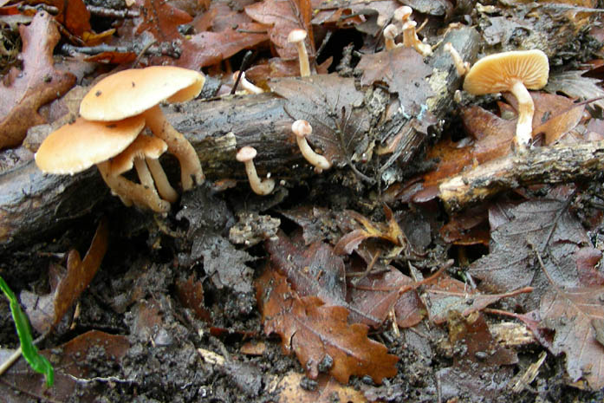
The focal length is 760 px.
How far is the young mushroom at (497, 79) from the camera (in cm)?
38.5
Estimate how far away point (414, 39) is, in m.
0.429
